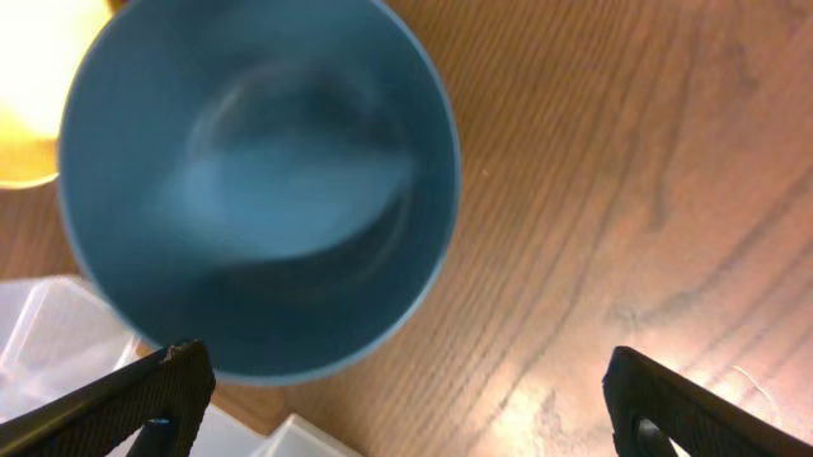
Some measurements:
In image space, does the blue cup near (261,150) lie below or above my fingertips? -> Above
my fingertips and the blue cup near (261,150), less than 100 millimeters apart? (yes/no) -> No
